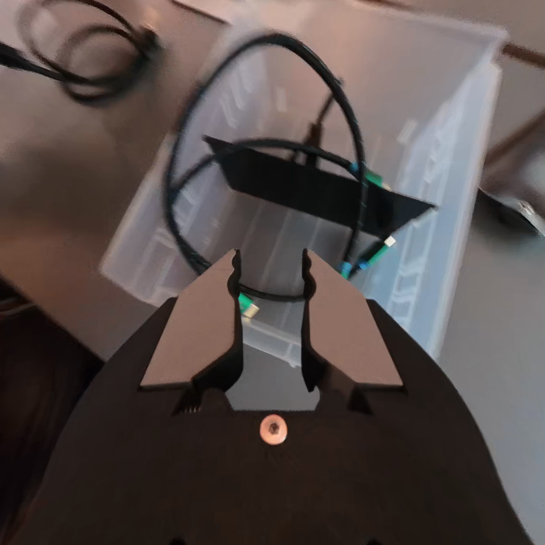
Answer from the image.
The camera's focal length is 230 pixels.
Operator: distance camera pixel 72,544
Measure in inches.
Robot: 1.4 in.
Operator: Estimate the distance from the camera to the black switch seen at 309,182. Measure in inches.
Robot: 8.1 in.
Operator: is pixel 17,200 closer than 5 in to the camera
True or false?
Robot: False.
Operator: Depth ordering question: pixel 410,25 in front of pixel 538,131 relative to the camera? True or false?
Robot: True.
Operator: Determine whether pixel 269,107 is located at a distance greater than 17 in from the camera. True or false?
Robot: False.
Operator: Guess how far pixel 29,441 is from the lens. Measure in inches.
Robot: 11.4 in.
